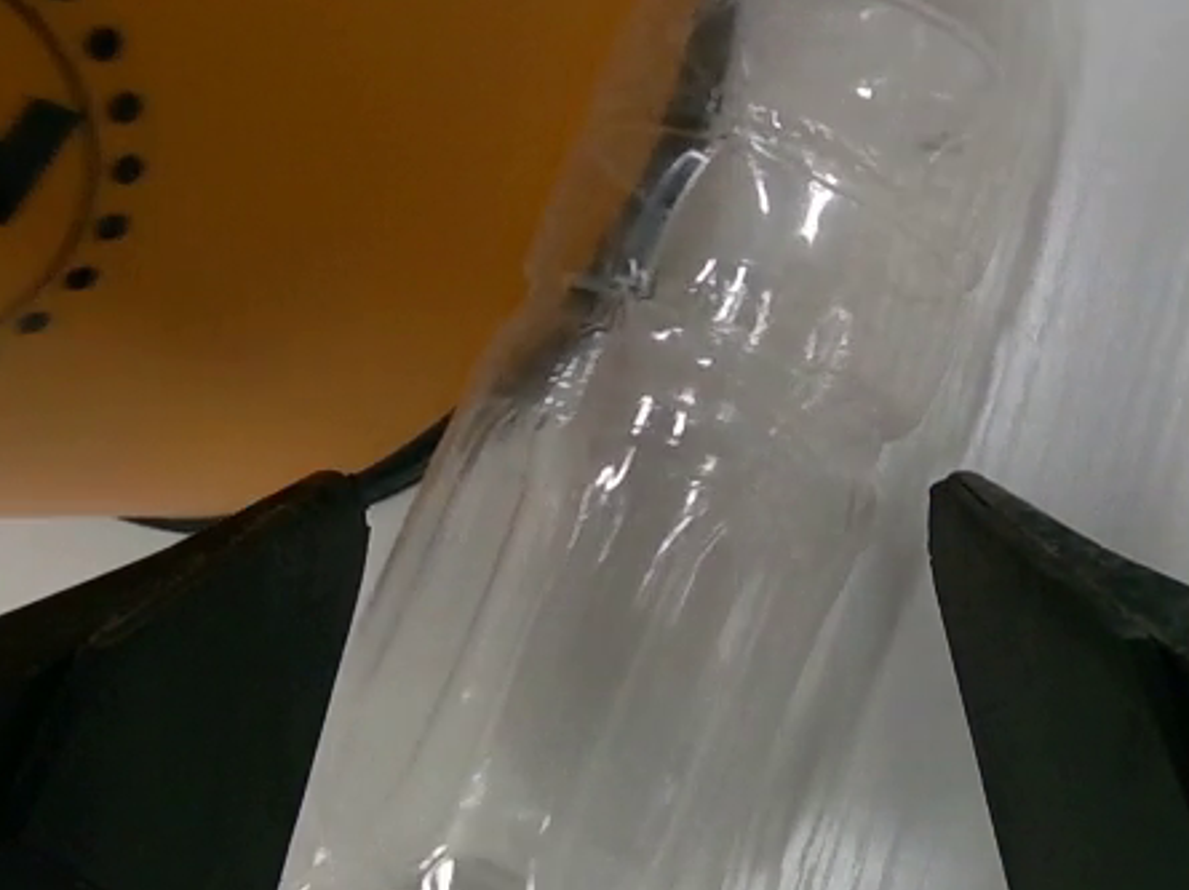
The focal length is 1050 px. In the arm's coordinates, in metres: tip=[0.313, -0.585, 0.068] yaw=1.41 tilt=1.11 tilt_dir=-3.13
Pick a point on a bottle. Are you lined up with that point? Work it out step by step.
Bottle: pixel (784, 220)
Where the gripper would land if lowered vertically: (729, 503)
Offset right in the picture ≈ 0.013 m
Offset up in the picture ≈ 0.052 m
Picture right, in the arm's axes = (cos(yaw), sin(yaw)) = (cos(1.41), sin(1.41)) = (0.160, 0.987)
Picture up, in the arm's axes = (-sin(yaw), cos(yaw)) = (-0.987, 0.160)
Move = offset right * picture right + offset up * picture up = 0.013 * (0.160, 0.987) + 0.052 * (-0.987, 0.160) = (-0.049, 0.021) m
Target = tip + move = (0.313, -0.585) + (-0.049, 0.021) = (0.264, -0.564) m
Distance to move = sqrt((-0.049)^2 + 0.021^2) = 0.053 m
Lined up (within 0.02 m)? 0.053 >= 0.02, so no
